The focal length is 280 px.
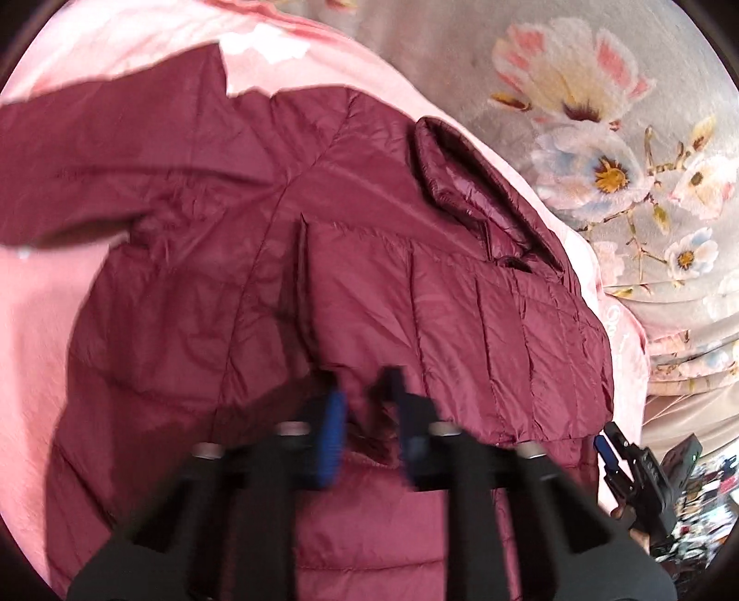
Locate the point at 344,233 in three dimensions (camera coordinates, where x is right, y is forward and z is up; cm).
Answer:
(-1.3, 15.3, 3.5)

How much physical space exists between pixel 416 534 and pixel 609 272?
0.605 metres

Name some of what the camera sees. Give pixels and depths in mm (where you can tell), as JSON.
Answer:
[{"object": "floral curtain", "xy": [600, 162]}, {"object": "jacket", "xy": [194, 295], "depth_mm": 109}, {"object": "pink blanket", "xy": [32, 323]}]

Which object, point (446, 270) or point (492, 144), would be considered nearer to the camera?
point (446, 270)

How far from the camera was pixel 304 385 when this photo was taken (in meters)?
0.120

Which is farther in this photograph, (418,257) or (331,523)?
(418,257)

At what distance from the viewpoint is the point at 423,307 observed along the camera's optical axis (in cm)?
15.5

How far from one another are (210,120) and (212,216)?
0.209 ft

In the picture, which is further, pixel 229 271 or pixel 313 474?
pixel 229 271

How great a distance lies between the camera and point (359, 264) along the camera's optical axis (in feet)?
0.482

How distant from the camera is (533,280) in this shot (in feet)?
0.768

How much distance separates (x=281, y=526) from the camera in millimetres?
42

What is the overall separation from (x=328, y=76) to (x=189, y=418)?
331 mm

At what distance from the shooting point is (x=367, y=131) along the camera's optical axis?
0.213m

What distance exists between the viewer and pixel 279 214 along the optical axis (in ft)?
0.483

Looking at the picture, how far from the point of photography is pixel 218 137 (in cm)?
12.8

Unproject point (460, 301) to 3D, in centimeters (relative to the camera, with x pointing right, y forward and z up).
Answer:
(5.7, 17.2, -0.1)
